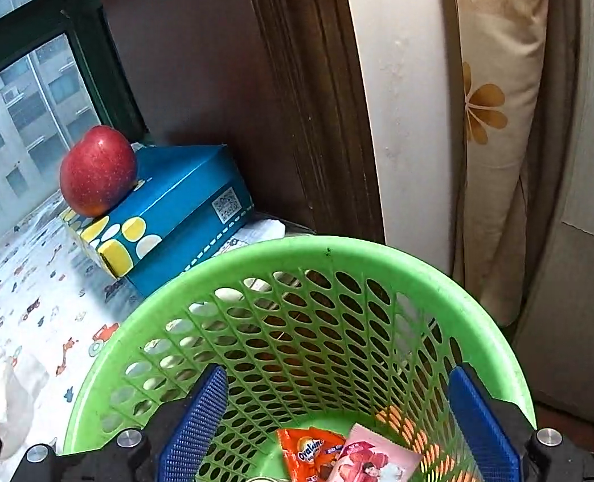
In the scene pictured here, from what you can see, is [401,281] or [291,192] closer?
[401,281]

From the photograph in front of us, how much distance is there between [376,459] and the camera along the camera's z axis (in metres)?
0.245

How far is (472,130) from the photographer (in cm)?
45.7

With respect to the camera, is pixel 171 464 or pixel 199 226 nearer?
pixel 171 464

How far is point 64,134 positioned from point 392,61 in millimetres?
819

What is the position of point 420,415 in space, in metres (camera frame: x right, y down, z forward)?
(0.101, 0.145, 0.253)

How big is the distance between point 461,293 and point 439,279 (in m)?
0.016

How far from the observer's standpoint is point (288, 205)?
0.338 metres

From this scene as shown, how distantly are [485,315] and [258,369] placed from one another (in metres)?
0.214

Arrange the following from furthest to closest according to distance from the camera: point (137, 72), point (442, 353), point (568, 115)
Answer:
point (568, 115) > point (137, 72) > point (442, 353)

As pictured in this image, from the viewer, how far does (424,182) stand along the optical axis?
0.514 metres

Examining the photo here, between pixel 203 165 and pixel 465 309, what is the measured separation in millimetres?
252

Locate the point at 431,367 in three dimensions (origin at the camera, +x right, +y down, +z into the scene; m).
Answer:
(0.092, 0.087, 0.218)

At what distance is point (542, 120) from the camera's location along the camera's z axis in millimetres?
474

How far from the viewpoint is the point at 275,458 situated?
34.5 cm

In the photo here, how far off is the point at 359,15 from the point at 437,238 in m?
0.444

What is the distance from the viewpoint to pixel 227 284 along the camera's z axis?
0.840 ft

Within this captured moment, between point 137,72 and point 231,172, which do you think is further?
point 137,72

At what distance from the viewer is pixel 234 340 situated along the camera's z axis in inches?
11.25

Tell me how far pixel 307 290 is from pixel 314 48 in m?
0.187

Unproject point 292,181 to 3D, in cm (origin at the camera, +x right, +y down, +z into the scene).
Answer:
(-0.5, -5.3, 31.1)

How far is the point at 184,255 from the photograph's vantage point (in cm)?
32.3

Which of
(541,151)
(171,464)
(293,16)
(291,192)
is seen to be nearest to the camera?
(171,464)
